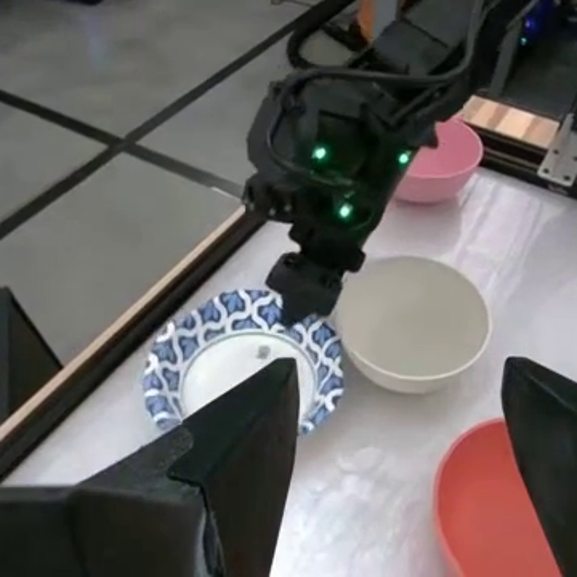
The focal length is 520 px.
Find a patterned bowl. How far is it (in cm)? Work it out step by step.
Location: (217, 343)
Edge pixels: (149, 357), (341, 364)
Apparent size = √((341 − 149)² + (364 − 357)²) = 192 px
Real size ≈ 19.1 cm
Depth = focal length × real size / apparent size = 520 × 19.1 / 192 = 51.7 cm
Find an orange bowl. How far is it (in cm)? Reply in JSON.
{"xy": [496, 545], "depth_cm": 42.7}
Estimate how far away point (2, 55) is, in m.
2.739
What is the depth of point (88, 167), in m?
2.150
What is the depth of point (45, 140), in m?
2.259
